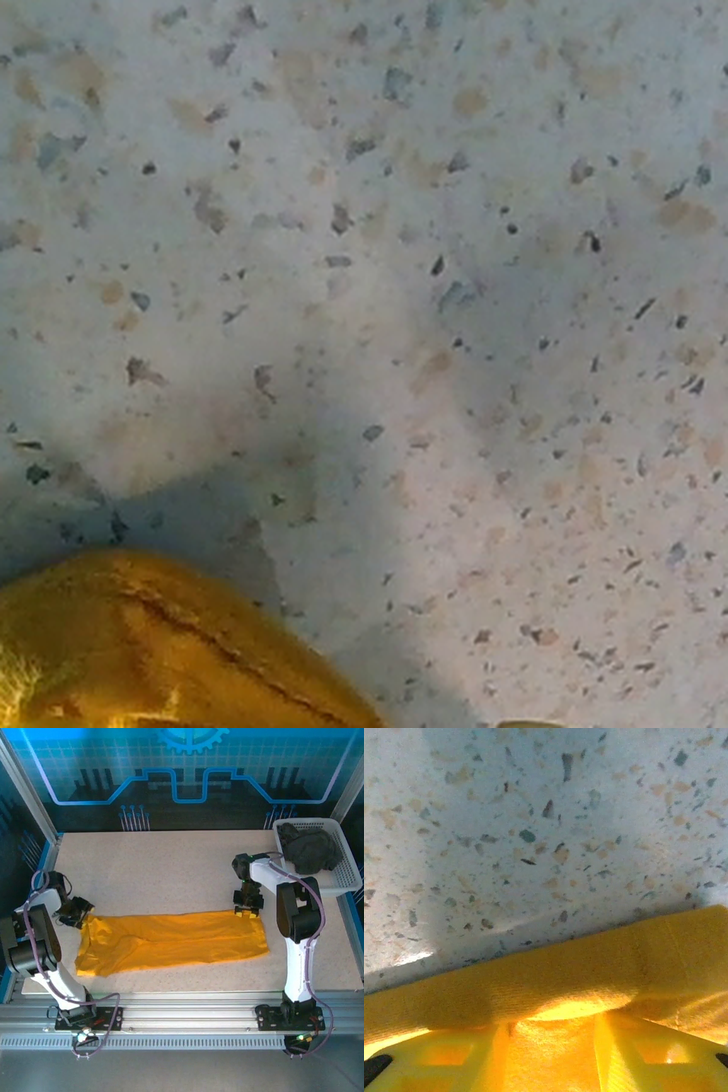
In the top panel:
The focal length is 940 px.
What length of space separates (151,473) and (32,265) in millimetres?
25

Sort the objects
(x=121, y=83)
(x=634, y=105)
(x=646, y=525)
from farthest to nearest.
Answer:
(x=646, y=525)
(x=634, y=105)
(x=121, y=83)

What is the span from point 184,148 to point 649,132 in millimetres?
49

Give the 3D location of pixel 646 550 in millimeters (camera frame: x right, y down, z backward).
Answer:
(38, 25, -128)

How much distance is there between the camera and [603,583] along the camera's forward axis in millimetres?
128

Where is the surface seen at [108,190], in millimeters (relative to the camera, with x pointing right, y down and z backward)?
(-22, -15, -81)

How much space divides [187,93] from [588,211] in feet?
0.148

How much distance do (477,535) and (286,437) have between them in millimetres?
30

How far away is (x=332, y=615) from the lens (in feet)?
0.362

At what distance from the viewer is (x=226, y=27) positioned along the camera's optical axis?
3.16 inches

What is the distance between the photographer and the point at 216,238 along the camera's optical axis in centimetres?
8.7

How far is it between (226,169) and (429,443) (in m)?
0.039

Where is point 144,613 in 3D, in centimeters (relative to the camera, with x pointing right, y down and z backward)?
(-2.1, 2.4, -8.8)

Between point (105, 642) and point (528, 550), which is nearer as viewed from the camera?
point (105, 642)

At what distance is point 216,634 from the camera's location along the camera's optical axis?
0.297 ft

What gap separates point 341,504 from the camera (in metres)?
0.105

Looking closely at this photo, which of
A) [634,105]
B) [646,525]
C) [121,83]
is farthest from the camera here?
[646,525]

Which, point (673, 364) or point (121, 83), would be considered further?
point (673, 364)

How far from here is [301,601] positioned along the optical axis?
108 mm

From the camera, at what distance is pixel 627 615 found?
13.2 cm

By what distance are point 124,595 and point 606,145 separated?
6.6cm

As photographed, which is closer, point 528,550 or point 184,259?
point 184,259

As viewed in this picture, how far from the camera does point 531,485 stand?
0.377 feet
